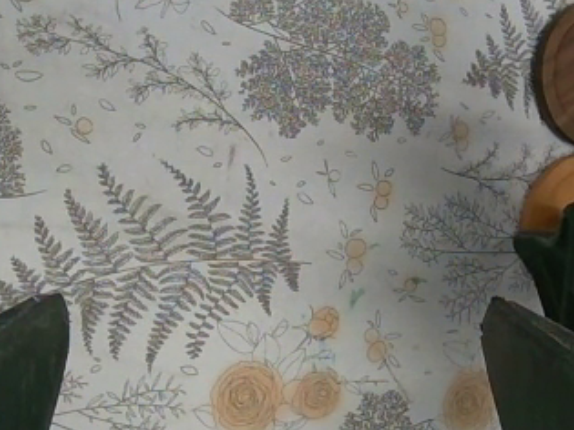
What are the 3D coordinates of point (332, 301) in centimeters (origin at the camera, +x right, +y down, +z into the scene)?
(2.5, 4.7, 38.7)

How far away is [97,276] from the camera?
1.094ft

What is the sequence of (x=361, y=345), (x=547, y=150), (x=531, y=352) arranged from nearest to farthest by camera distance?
(x=531, y=352) → (x=361, y=345) → (x=547, y=150)

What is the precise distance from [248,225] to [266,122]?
52 millimetres

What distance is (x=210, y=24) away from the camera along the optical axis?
34.7 centimetres

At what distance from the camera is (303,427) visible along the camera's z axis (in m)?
0.385

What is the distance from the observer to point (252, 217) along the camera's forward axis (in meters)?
0.364

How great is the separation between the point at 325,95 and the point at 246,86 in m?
0.044

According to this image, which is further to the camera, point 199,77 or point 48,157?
point 199,77

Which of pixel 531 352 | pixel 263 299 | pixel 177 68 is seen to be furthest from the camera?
pixel 263 299

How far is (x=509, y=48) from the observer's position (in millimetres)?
424

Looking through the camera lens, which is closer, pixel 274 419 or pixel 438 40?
pixel 274 419

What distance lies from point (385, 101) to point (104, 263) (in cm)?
17.2

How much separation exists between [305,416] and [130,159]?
0.166 metres

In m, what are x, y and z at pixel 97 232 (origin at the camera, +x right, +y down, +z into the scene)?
(-0.088, 0.008, 0.332)

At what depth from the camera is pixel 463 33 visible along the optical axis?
16.14 inches

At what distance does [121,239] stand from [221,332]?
7.0 centimetres

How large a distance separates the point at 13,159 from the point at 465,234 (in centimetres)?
25.2

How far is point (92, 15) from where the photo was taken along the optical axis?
324mm

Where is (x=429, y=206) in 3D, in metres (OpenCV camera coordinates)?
(0.081, -0.005, 0.408)

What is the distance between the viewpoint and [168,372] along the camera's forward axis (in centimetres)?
35.1

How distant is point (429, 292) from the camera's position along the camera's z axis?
1.355 feet

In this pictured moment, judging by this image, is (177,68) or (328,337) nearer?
(177,68)
